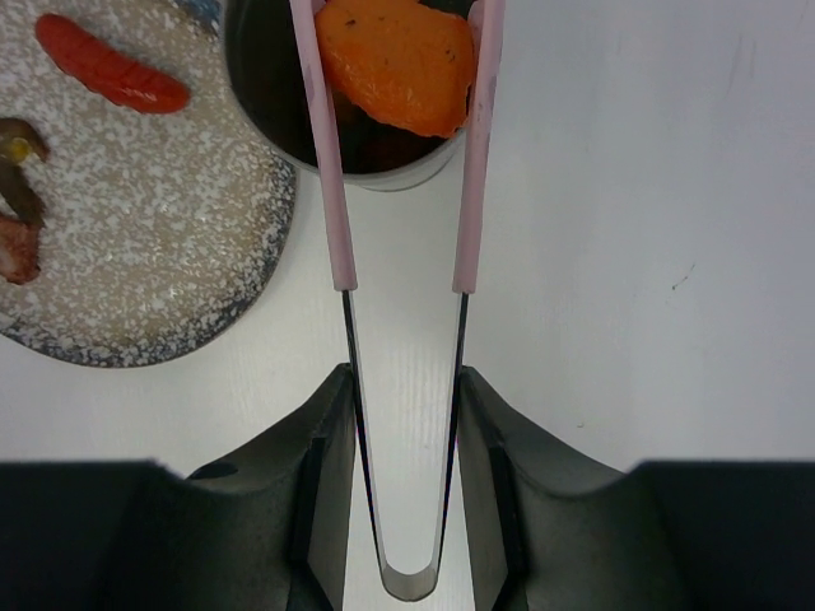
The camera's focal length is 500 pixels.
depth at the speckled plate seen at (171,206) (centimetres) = 34.1
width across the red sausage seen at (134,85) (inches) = 1.1
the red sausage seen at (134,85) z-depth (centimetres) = 30.2
